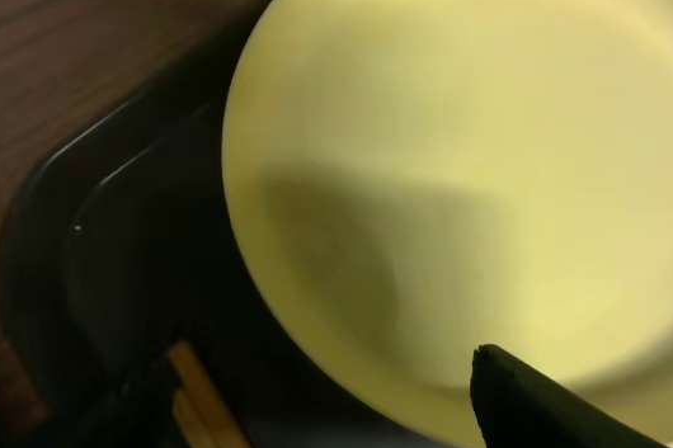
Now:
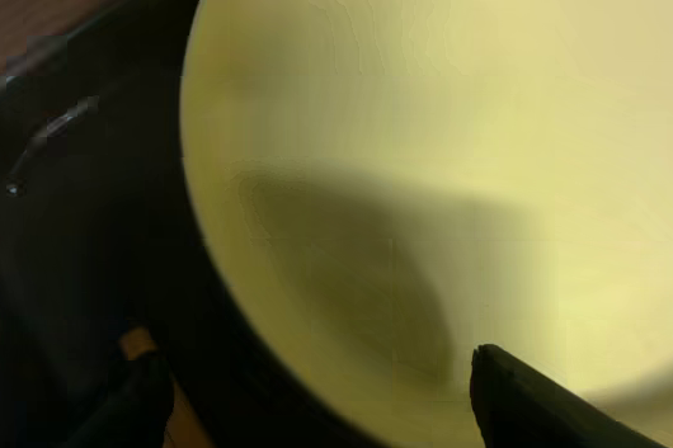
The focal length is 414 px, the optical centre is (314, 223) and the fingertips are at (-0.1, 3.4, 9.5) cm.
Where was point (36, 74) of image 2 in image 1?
[104, 128]
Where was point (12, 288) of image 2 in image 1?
[77, 309]
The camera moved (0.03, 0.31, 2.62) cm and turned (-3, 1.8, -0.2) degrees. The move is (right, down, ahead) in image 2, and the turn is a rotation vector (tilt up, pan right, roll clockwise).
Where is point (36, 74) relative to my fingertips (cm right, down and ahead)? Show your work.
In image 1: (104, 128)
Lens distortion: small
Corrected for the turn = (104, 128) rotated by (3, -1.8, 0.2) degrees = (85, 102)
Parallax in x = 85 - 36 = 49 px
Pixels from centre = 85 - 314 = -229 px
Depth = (focal length × move right - pixels from centre × move ahead) / parallax = (414 × 0.03 - (-229) × 2.62) / 49 = (12.42 - (-599.98)) / 49 = 612.4 / 49 = 12.5 cm
Right of the camera = (x - centre x) × depth / focal length = (36 - 314) × 12.5 / 414 = -8.4 cm
Down from the camera = (y - centre y) × depth / focal length = (74 - 223) × 12.5 / 414 = -4.5 cm
Offset = (right, down, depth) - fingertips = (-8.4, -4.5, 12.5) - (-0.1, 3.4, 9.5) = (-8.3, -7.9, 3.0) cm
Would the fingertips close on that exact spot? no
